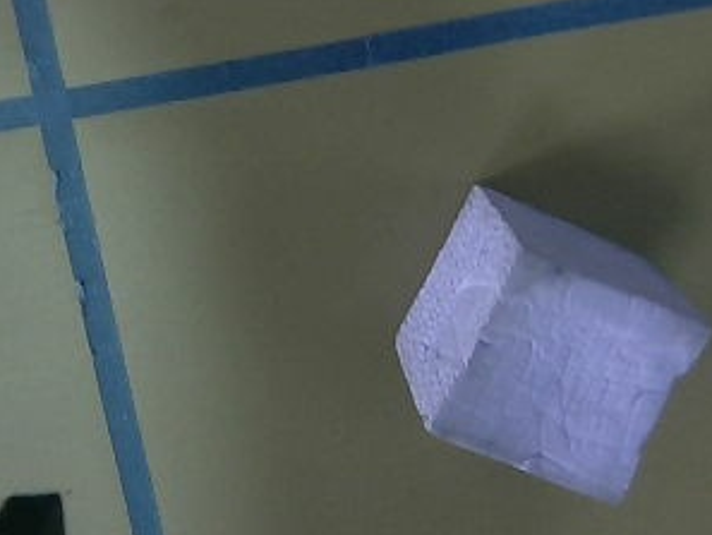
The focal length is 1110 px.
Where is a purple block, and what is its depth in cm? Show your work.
Pixel: (550, 341)
Edge pixels: (423, 289), (661, 408)
Apparent size = √((661 − 423)² + (408 − 289)²) = 266 px
Real size ≈ 7.8 cm
Distance from the camera = focal length × real size / apparent size = 1110 × 7.8 / 266 = 32.5 cm
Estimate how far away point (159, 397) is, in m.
0.362
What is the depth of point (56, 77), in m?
0.338
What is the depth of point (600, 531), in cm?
37.8
